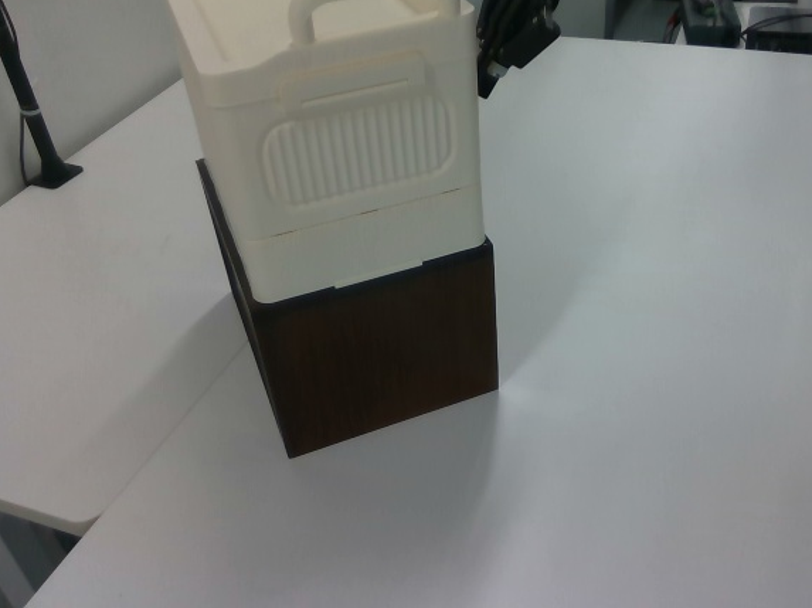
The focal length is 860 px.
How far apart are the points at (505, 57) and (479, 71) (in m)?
0.036
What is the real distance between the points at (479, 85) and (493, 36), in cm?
5.1
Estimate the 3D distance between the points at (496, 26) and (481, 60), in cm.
3.6
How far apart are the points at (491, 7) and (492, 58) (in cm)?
6.4
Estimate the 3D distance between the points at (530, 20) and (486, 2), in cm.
9.6
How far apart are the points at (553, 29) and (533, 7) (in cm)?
3.1
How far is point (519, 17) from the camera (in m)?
0.809
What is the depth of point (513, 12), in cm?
80.8
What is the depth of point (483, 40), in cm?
84.8
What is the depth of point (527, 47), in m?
0.800
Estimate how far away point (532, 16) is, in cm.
80.5
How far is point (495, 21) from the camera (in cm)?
83.6
